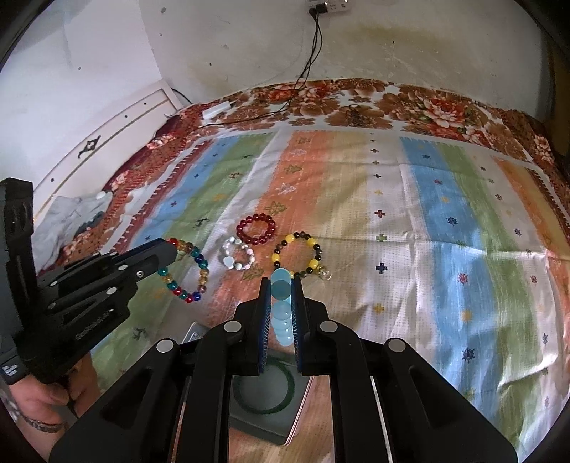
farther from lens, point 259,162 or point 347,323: Point 259,162.
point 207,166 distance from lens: 0.588 metres.
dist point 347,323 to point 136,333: 0.322 metres.
